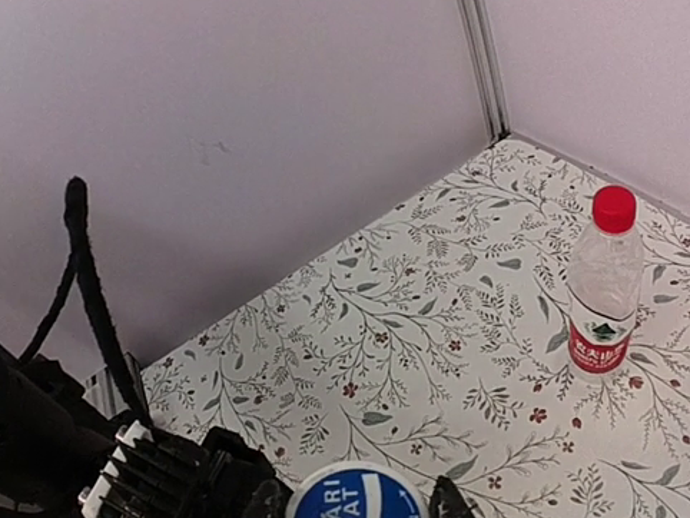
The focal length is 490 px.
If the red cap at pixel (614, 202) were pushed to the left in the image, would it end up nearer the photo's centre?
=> yes
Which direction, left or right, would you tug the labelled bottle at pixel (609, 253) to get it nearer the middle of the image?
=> left
